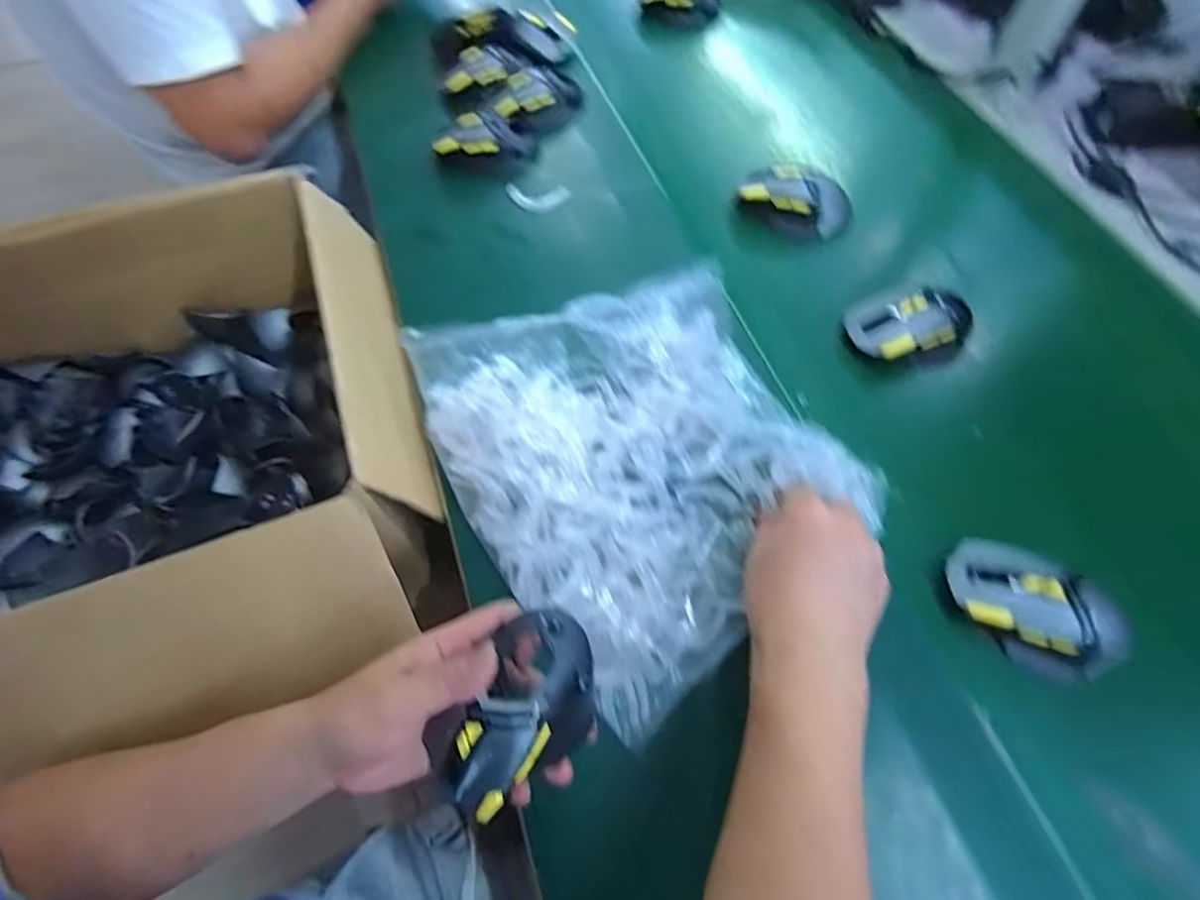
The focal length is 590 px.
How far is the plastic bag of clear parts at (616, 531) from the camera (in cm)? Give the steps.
Edges: (405, 329), (691, 690)
Actual span ≈ 35.7 cm
Span in pixels = √((691 - 405)² + (690 - 329)²) = 461 px
Depth = focal length × actual span / span in pixels = 590 × 35.7 / 461 = 45.7 cm
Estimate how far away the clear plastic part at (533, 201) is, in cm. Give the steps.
Edges: (505, 192), (571, 194)
Actual span ≈ 7.1 cm
Span in pixels = √((571 - 505)² + (194 - 192)²) = 66 px
Depth = focal length × actual span / span in pixels = 590 × 7.1 / 66 = 63.5 cm
